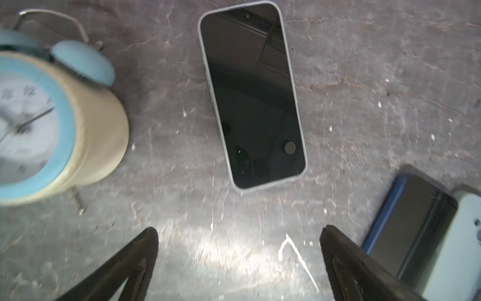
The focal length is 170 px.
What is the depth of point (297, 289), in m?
0.175
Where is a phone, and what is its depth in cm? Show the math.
Pixel: (241, 31)
Endpoints: (213, 103), (294, 87)
Apparent span = √((294 − 213)² + (103 − 87)²) = 83 px
Real span ≈ 7.4 cm
Distance = focal length × real span / apparent span = 170 × 7.4 / 83 = 15.2 cm
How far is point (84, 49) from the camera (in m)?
0.111
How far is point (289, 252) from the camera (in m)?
0.172
